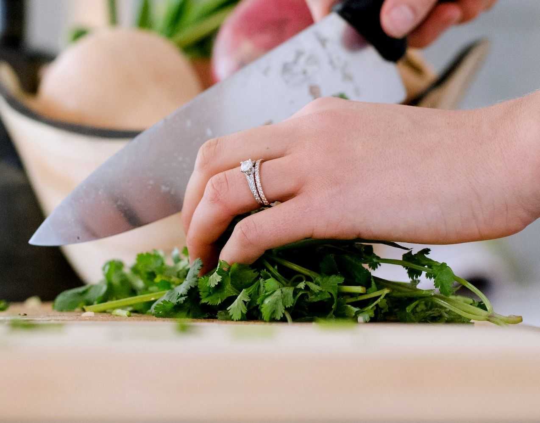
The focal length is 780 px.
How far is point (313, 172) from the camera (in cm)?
31.0
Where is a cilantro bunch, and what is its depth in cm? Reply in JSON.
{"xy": [287, 288], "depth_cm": 30.4}
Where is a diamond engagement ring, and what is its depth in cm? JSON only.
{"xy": [250, 177], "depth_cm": 31.3}
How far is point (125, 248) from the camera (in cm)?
50.6
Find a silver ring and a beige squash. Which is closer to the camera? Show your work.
Silver ring: at (259, 182), depth ≈ 31.3 cm
Beige squash: at (116, 81), depth ≈ 53.8 cm
Depths: 31.3 < 53.8
Answer: silver ring
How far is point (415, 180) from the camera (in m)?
0.306
